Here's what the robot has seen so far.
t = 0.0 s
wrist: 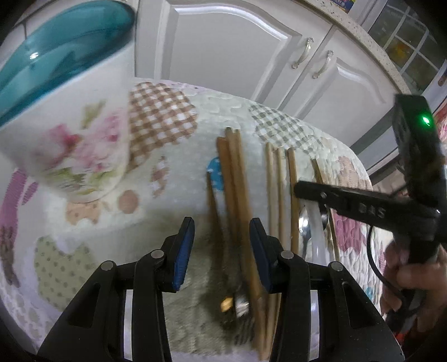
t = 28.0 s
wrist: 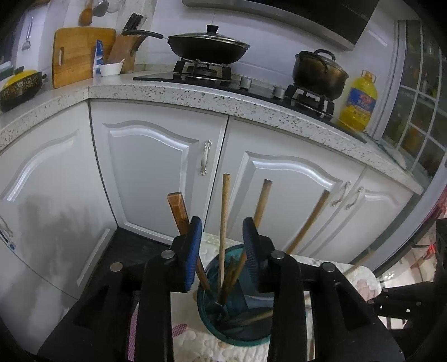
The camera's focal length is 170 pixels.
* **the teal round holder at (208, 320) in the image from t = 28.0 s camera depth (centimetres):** 13.3
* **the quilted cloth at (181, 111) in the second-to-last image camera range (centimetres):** 19.0
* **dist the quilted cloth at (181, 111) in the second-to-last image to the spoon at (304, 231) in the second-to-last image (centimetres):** 19.1
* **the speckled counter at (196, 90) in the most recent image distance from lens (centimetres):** 32.9
